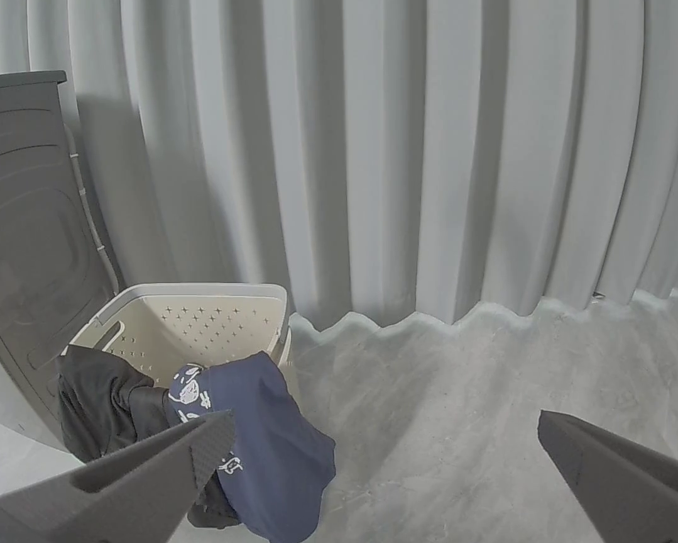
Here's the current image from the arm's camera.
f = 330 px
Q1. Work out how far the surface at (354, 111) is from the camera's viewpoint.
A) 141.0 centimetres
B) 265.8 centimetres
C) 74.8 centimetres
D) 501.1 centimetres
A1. C)

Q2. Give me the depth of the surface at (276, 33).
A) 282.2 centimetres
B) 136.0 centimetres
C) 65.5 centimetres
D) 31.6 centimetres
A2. C)

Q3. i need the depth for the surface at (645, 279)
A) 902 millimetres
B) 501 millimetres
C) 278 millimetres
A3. A)

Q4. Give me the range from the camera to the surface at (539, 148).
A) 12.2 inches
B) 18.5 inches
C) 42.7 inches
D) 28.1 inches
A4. D)

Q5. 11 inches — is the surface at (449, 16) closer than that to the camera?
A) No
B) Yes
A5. A)

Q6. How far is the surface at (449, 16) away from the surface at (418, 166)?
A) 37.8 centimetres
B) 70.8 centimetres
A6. A)

